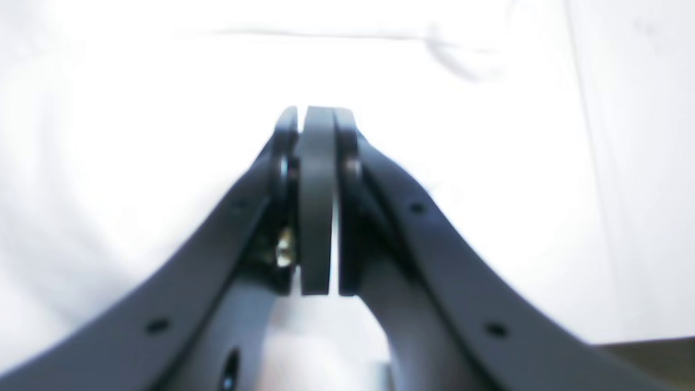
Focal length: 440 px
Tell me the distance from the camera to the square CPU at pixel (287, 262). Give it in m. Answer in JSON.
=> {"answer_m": null}
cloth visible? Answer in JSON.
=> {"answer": true}
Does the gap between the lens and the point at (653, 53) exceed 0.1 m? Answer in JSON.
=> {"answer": true}
